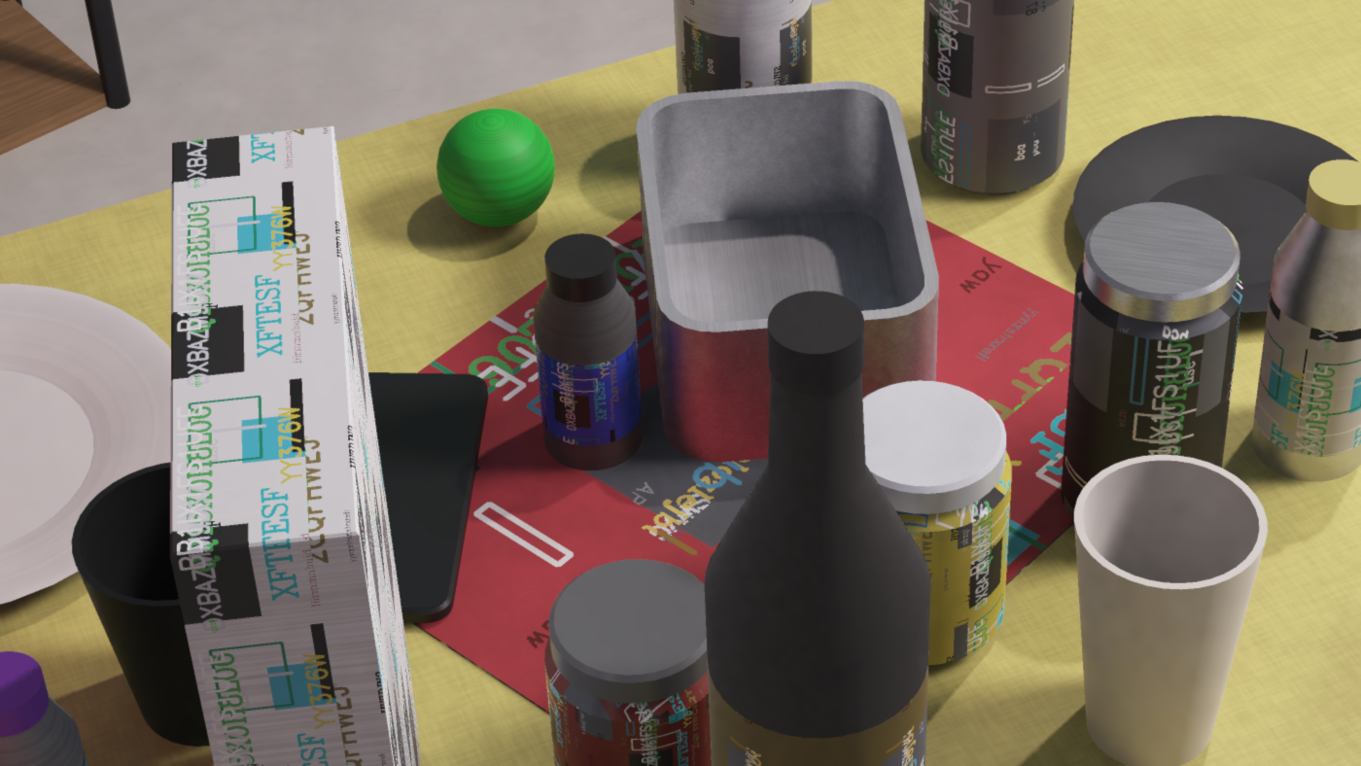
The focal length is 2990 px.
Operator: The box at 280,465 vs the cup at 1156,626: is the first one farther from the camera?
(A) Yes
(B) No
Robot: B
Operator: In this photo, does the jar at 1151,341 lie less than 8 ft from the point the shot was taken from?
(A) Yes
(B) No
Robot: A
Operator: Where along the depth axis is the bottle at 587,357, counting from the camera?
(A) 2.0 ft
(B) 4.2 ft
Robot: B
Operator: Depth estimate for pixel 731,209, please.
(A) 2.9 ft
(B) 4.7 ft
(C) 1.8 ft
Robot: B
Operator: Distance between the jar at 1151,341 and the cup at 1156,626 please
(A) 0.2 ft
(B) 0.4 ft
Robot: B
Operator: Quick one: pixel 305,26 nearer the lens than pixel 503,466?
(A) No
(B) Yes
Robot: A
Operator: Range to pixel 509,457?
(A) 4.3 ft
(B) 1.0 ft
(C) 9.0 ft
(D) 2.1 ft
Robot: A
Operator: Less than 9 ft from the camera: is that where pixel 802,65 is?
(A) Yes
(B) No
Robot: A
